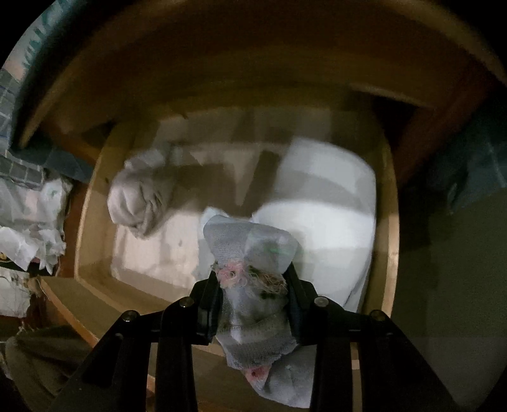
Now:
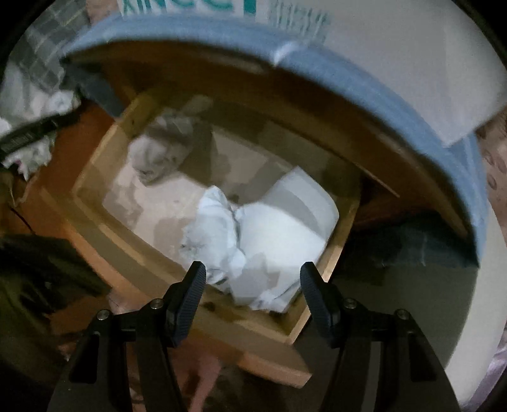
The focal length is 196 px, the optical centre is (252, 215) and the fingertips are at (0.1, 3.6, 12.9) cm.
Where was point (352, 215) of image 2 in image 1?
[390, 168]
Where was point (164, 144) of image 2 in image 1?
[135, 185]
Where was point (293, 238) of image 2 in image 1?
[329, 228]
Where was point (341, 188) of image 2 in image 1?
[362, 145]
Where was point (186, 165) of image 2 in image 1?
[176, 199]
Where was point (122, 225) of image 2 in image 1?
[138, 290]
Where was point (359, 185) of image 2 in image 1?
[381, 129]
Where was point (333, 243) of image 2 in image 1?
[384, 214]
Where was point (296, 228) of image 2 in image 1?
[327, 215]
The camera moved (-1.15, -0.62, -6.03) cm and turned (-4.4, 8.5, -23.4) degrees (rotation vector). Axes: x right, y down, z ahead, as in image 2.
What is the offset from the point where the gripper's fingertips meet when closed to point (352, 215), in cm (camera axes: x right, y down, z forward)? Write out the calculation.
Same point in image 1: (390, 168)
Lens distortion: too large to triangulate
Depth by eye ~ 21.2 cm
Right of the camera ~ 11.9 cm
Down from the camera ~ 0.1 cm
Offset = (right, down, depth) - fingertips = (11.9, 0.1, 21.2) - (0.1, 3.6, 12.9) = (11.8, -3.5, 8.3) cm
If I closed now, would that point be between the fingertips? no
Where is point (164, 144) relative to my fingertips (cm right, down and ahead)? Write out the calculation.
Same point in image 1: (135, 185)
Lens distortion: large, but it mostly cancels out here
With the camera's turn undone = (135, 185) rotated by (4.4, -8.5, 23.4) degrees = (117, 109)
Parallax in x = 117 - 164 = -47 px
Pixels from centre = 117 - 252 = -135 px
Depth = (focal length * move right - pixels from centre * move ahead) / parallax = (196 * (-1.15) - (-135) * (-6.03)) / (-47) = (-225.4 - 814.05) / (-47) = -1039.45 / (-47) = 22.1 cm
Right of the camera ~ -11.2 cm
Down from the camera ~ -9.0 cm
Offset = (right, down, depth) - fingertips = (-11.2, -9.0, 22.1) - (0.1, 3.6, 12.9) = (-11.3, -12.6, 9.2) cm
If I closed now, would that point be between the fingertips? no
